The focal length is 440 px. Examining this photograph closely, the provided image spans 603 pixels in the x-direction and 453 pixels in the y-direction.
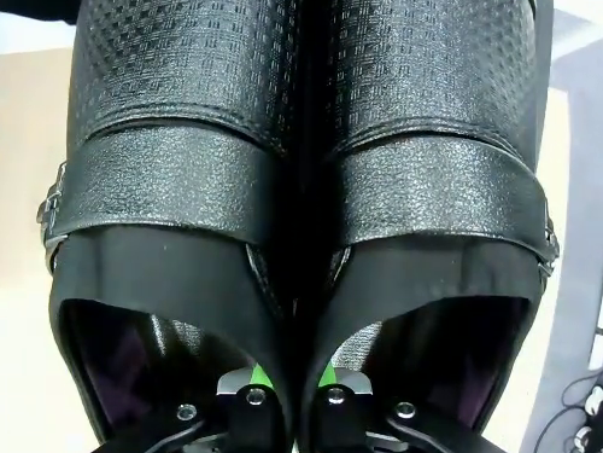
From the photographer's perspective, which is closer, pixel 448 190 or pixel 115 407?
pixel 448 190

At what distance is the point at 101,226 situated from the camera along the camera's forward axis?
93mm

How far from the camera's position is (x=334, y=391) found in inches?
4.07

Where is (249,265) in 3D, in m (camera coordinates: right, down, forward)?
(-0.012, 0.009, 0.099)

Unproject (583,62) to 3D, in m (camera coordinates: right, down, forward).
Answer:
(0.934, -0.537, 1.158)

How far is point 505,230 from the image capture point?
9.2cm

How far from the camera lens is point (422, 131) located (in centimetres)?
9.8

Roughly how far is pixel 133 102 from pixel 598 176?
4.929ft

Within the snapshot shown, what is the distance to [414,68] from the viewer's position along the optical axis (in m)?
0.10

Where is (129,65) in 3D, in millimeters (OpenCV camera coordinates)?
(-44, -41, 101)

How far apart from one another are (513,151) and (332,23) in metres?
0.06

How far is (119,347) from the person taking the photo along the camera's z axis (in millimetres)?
119

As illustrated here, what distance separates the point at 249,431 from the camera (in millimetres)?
88

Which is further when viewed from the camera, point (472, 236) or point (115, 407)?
point (115, 407)

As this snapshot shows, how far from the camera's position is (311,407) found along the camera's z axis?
10.2 cm

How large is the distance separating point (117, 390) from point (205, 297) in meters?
0.05

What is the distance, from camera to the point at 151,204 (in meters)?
0.09

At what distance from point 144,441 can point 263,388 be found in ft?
0.11

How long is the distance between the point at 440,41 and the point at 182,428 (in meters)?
0.11
